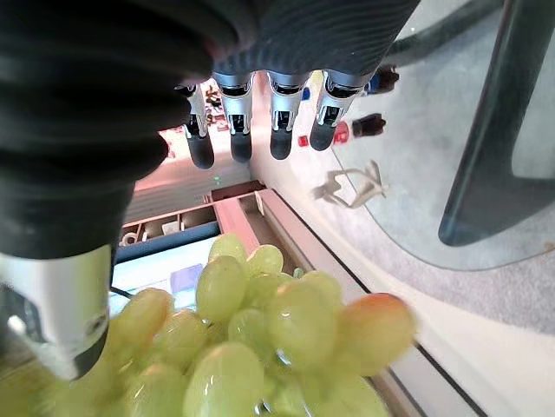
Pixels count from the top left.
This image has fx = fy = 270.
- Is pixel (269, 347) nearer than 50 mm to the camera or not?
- No
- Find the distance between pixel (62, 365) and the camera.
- 77 mm
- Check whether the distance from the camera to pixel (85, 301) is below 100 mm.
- Yes
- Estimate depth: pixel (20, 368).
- 87 mm
